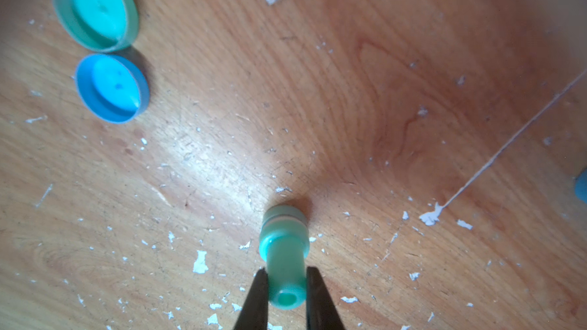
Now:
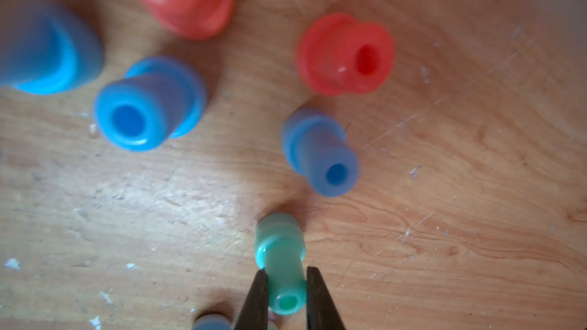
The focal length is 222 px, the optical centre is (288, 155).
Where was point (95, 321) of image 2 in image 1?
[406, 328]
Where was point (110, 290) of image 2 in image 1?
[441, 314]
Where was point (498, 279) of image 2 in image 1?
out of view
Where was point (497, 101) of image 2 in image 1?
out of view
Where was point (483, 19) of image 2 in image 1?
out of view
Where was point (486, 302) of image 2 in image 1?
out of view
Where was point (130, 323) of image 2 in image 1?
out of view
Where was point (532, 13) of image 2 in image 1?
out of view
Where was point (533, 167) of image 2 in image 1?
out of view
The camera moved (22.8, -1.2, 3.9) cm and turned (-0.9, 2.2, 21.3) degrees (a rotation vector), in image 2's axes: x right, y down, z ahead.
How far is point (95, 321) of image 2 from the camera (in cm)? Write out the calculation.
In image 1: (406, 328)
Lens distortion: small, but non-square pixels can throw off triangulation
Depth by eye ≈ 12.8 cm
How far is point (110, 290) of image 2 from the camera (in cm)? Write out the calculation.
In image 1: (441, 314)
Lens distortion: small, but non-square pixels can throw off triangulation
Depth by eye ≈ 12.1 cm
